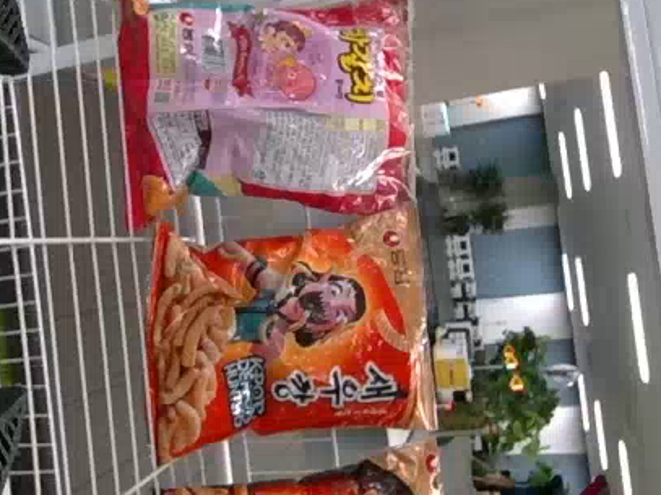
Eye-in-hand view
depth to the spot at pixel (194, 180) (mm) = 448
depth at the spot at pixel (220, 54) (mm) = 427
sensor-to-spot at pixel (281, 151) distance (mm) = 436
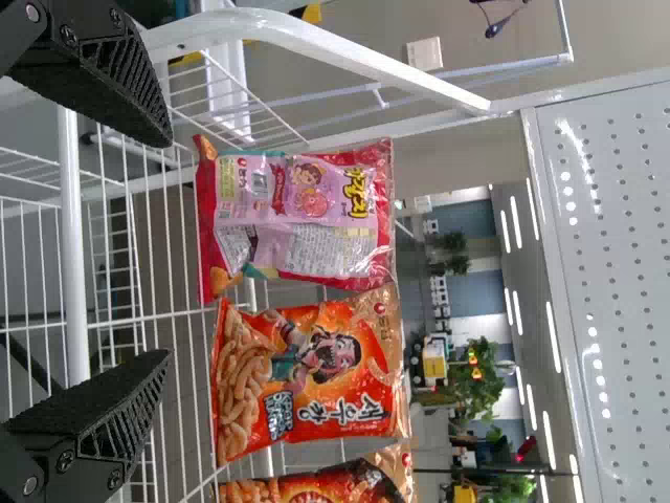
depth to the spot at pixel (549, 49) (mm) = 1356
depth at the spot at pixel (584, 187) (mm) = 415
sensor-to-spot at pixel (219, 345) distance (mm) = 411
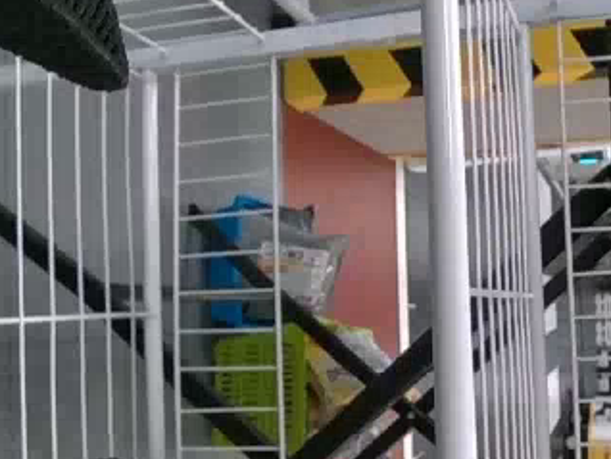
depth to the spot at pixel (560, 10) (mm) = 460
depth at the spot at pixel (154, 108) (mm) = 576
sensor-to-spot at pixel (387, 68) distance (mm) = 1566
